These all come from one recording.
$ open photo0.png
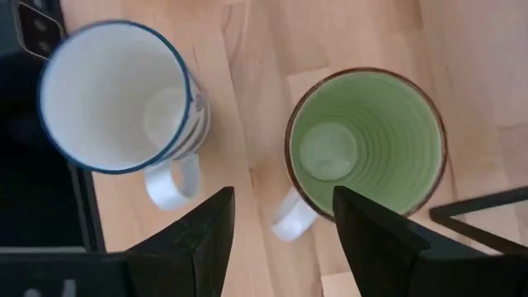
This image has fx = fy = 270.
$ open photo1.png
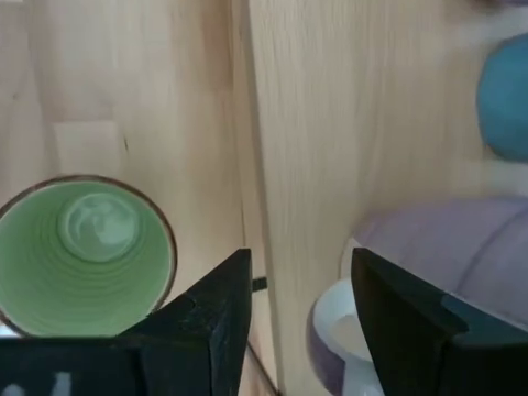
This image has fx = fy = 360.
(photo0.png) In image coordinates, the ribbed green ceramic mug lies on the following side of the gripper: right.
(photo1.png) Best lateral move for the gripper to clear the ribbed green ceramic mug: right.
